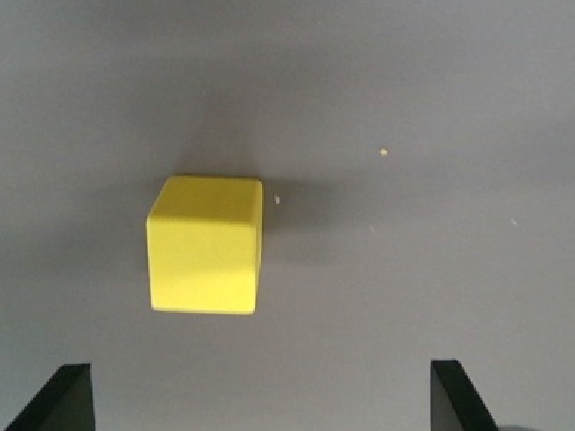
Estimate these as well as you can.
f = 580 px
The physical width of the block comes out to five centimetres.
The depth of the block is twenty-six centimetres.
